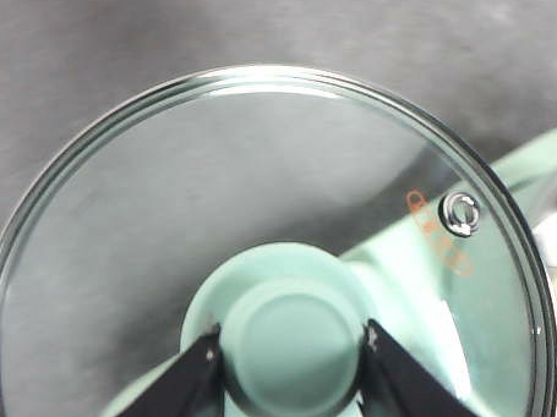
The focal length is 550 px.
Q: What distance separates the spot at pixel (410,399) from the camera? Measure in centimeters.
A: 8.6 centimeters
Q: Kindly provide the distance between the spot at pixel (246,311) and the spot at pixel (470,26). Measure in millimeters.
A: 365 millimeters
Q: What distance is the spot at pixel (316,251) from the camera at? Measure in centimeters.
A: 12.6 centimeters
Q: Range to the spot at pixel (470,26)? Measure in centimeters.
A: 40.6 centimeters
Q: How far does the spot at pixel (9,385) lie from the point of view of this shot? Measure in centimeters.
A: 14.9 centimeters
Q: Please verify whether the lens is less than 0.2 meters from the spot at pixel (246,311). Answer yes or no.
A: yes
